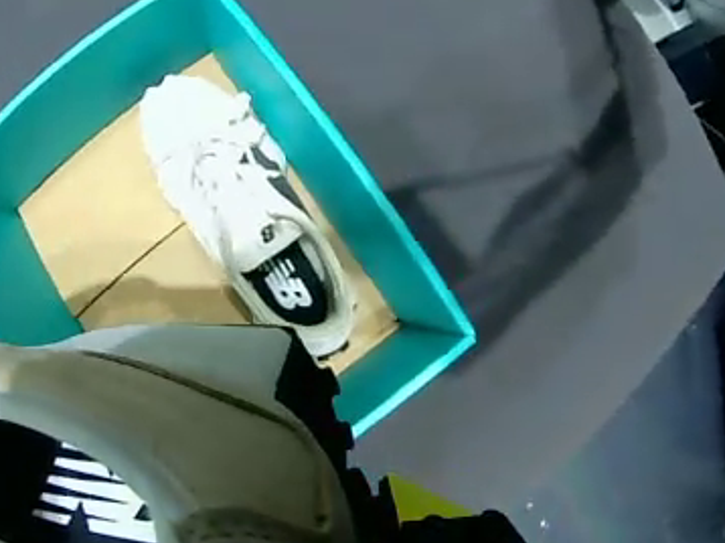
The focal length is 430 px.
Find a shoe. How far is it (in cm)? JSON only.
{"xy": [217, 165], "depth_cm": 30.6}
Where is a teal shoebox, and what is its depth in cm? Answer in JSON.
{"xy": [191, 19], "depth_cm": 29.0}
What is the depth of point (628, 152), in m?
0.48
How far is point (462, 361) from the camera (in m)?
0.46
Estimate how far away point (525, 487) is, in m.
0.49
